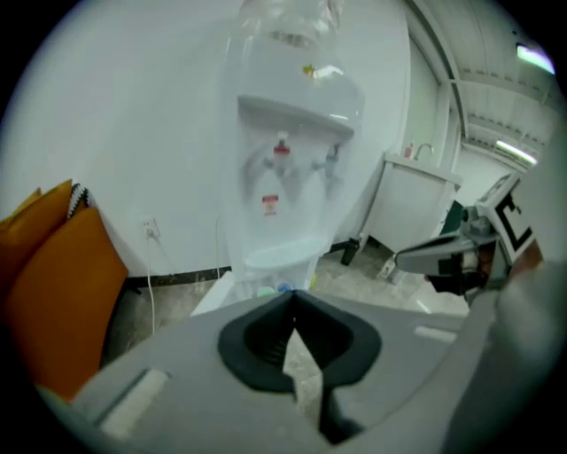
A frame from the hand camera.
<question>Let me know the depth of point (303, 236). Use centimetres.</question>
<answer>37.9 cm.</answer>
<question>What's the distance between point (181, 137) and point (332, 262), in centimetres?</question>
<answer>113.6 cm.</answer>
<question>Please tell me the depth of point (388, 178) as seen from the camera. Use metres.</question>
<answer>0.784 m.</answer>
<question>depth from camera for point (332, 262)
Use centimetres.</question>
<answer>100.1 cm.</answer>
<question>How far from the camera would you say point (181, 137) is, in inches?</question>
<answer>12.7 in.</answer>
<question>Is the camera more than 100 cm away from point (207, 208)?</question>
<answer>No.</answer>
